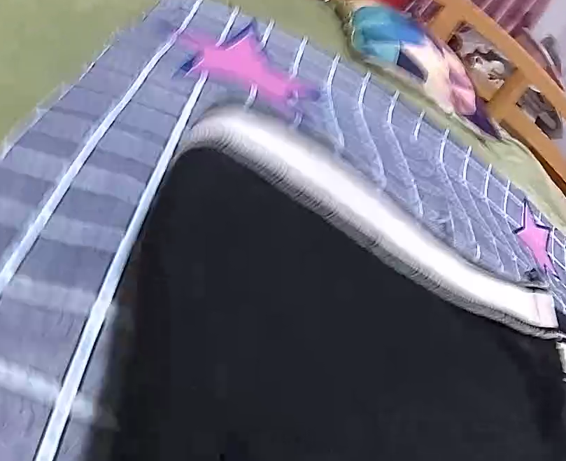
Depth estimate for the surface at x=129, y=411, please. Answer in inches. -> 4.7 in
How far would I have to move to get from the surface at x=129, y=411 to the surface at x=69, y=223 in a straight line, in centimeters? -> 9.3 cm
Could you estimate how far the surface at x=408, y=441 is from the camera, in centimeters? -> 17.4 cm
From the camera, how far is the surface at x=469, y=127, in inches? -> 32.3 in
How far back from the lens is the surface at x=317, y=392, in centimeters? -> 16.6 cm
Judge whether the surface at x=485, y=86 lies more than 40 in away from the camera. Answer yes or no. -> yes
